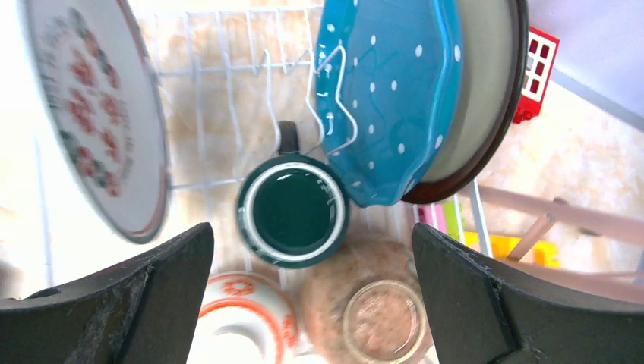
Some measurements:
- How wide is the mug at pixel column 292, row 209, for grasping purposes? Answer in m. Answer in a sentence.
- The width of the mug at pixel column 292, row 209 is 0.079 m.
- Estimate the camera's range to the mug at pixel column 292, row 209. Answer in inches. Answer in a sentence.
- Measured from the camera, the mug at pixel column 292, row 209 is 9.2 in away.
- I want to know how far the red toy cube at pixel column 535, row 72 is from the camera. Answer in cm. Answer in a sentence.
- The estimated depth of the red toy cube at pixel column 535, row 72 from the camera is 35.9 cm.
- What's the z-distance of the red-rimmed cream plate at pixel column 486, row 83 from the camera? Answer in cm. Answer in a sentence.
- Measured from the camera, the red-rimmed cream plate at pixel column 486, row 83 is 19.4 cm away.
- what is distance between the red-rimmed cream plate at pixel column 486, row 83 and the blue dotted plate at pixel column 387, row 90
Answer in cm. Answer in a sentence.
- The Euclidean distance from the red-rimmed cream plate at pixel column 486, row 83 to the blue dotted plate at pixel column 387, row 90 measures 6.7 cm.
